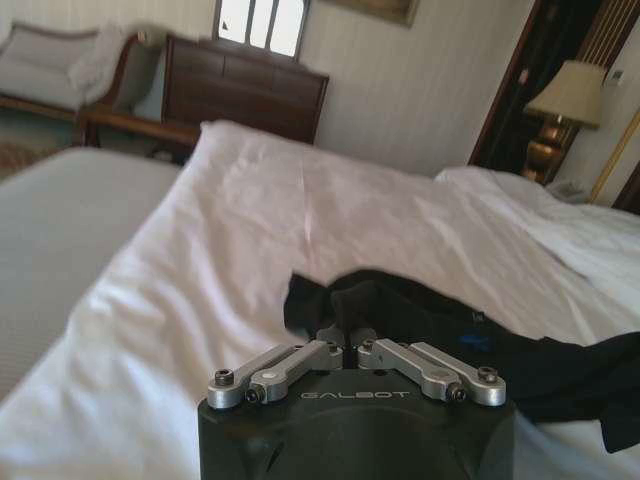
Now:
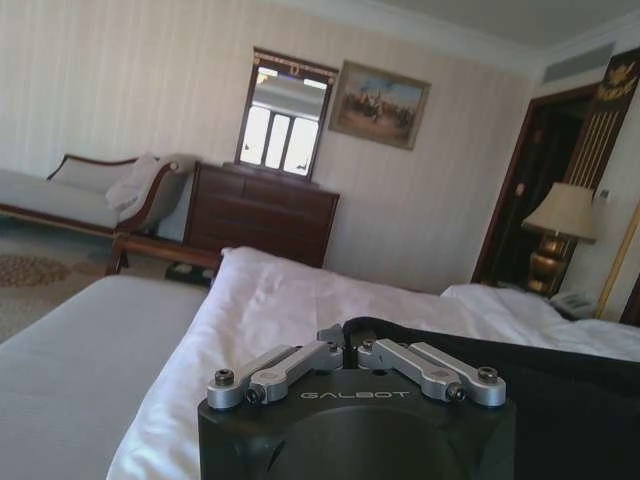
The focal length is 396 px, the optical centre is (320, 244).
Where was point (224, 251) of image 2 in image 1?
[203, 125]
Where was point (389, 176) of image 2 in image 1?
[384, 58]
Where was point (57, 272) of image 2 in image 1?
[23, 157]
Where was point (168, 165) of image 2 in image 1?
[135, 36]
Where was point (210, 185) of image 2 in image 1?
[186, 63]
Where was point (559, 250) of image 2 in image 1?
[559, 138]
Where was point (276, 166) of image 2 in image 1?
[261, 46]
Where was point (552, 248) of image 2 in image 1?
[552, 135]
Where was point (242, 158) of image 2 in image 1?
[221, 34]
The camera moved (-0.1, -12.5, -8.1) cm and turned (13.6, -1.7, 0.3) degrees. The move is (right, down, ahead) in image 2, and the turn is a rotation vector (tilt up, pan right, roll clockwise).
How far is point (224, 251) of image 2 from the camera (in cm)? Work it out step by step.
Match in image 1: (203, 125)
Lens distortion: small
With the camera's turn undone = (203, 125) rotated by (-13.6, 1.7, -0.3) degrees = (220, 223)
Disparity in y = 223 - 251 = -28 px
Pixels from centre = 223 - 244 = -21 px
Depth = (focal length * move down - pixels from centre * move ahead) / disparity = (396 * (-12.5) - (-21) * (-8.1)) / (-28) = (-4950 - 170.1) / (-28) = -5120.1 / (-28) = 182.9 cm
